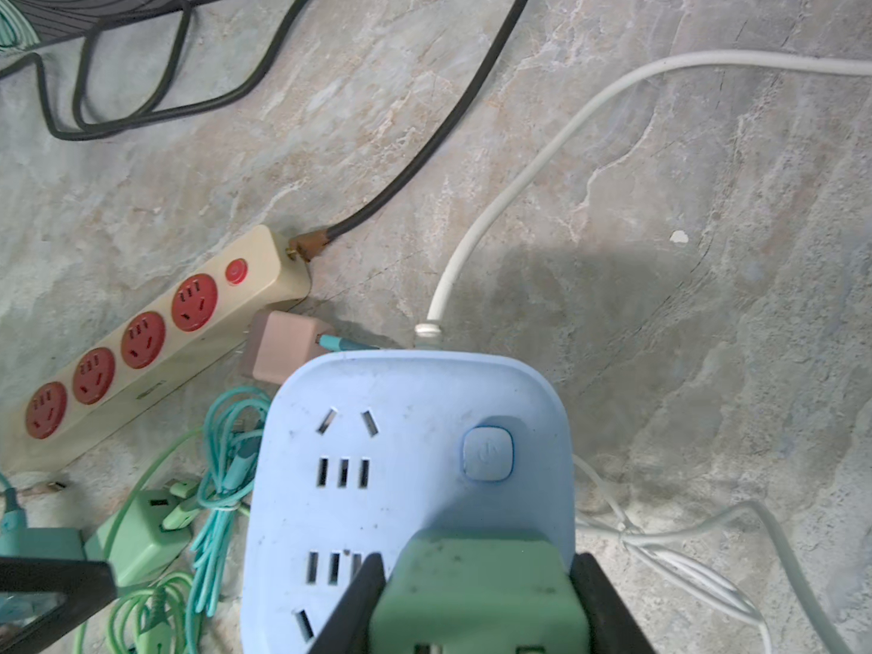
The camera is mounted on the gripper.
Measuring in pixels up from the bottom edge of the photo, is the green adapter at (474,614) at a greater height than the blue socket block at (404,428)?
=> no
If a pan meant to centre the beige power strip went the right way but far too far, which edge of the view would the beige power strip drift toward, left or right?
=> right
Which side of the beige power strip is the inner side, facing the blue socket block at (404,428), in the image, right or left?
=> right
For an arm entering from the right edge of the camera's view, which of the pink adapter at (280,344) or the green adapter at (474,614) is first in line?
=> the green adapter
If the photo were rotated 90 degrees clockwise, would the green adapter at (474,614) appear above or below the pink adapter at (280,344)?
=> below
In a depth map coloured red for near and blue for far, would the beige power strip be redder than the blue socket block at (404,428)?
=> no
